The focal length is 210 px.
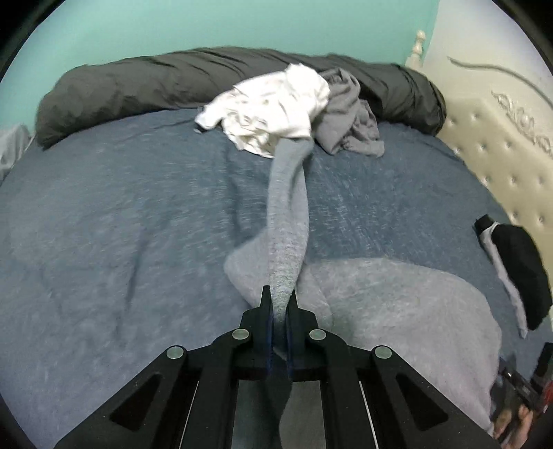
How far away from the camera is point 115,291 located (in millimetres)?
202

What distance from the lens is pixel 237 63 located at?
0.510 meters

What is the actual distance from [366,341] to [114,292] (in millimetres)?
280

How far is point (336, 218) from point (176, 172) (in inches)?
11.62

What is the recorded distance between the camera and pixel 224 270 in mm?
252

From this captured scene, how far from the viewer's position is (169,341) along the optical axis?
18.6 cm

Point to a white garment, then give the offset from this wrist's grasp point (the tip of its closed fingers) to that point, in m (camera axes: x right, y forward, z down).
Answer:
(273, 104), offset (-0.008, 0.277, -0.327)

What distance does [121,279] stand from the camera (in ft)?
0.699

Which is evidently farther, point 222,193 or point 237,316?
point 222,193

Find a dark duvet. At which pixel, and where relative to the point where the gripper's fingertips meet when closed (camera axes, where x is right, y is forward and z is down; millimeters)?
(138, 86), offset (-401, 273, -467)

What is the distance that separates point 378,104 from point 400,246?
0.561 meters

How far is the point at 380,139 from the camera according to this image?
1.925 feet

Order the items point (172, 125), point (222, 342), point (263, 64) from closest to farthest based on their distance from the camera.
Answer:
point (222, 342) < point (172, 125) < point (263, 64)

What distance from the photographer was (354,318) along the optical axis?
0.155m

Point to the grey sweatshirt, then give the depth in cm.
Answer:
(380,297), 16.6 cm

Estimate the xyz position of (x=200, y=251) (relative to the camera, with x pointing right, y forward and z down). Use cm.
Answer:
(-9.8, 26.3, 2.1)

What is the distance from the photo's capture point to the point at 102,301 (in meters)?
0.189

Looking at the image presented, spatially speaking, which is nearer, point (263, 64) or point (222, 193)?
point (222, 193)

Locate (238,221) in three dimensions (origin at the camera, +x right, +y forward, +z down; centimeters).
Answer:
(-5.6, 30.5, -2.1)

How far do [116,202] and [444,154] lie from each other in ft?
3.396

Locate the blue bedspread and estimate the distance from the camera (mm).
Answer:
(121, 225), 260 mm
